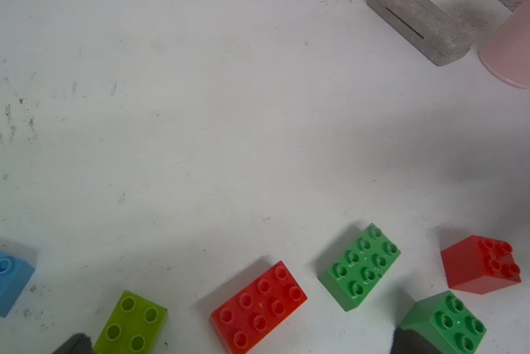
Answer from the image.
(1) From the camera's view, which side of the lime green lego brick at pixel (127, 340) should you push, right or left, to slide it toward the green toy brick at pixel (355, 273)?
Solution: left
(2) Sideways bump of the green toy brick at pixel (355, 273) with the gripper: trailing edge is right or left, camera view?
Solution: left
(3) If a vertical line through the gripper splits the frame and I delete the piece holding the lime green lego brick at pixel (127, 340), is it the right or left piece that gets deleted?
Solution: left
